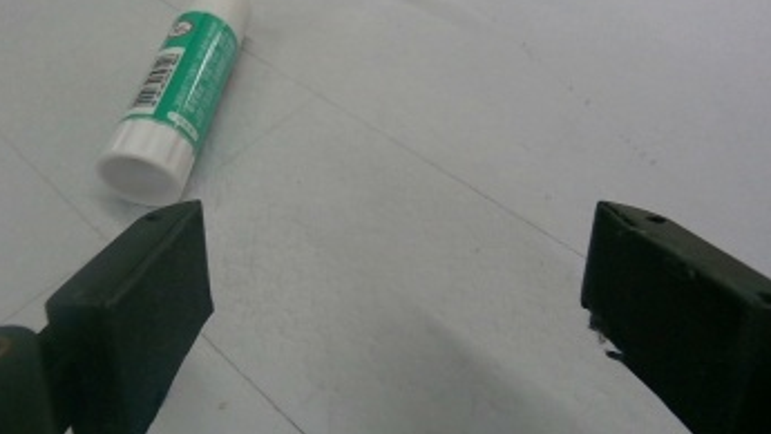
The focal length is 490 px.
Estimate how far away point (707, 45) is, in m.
0.225
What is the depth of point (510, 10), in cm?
23.5
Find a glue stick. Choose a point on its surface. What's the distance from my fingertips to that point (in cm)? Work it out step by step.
Where the fingertips would meet: pixel (390, 238), depth ≈ 11.2 cm
Glue stick: pixel (177, 86), depth ≈ 15.2 cm
Ahead = object depth − fingertip depth = 15.2 − 11.2 = 4.0 cm
Right of the fingertips ≈ -6.4 cm
Down from the fingertips ≈ -4.5 cm
Distance = √(ahead² + right² + down²) = √(4.0² + (-6.4)² + (-4.5)²) = 8.8 cm
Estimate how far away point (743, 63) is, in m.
0.218
